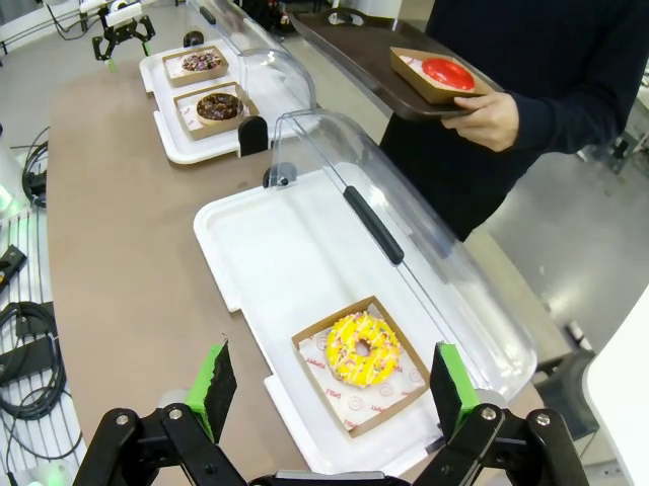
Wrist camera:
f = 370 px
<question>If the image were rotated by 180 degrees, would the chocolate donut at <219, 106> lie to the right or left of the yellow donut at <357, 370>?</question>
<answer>right</answer>
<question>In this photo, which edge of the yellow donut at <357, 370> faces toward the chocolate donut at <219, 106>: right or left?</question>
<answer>left</answer>
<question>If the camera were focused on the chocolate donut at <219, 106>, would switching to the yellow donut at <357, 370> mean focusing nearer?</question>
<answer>yes</answer>
